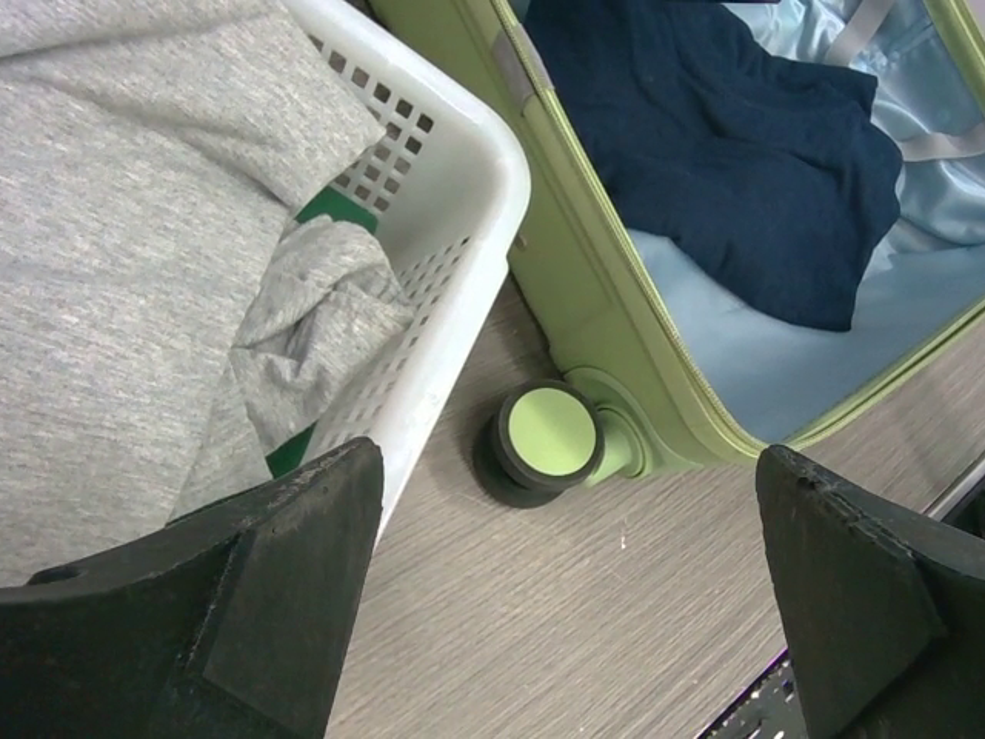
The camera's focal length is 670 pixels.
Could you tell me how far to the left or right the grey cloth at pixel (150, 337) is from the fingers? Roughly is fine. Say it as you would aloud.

fourteen centimetres left

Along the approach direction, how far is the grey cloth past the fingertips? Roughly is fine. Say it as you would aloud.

six centimetres

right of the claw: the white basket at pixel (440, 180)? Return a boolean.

false

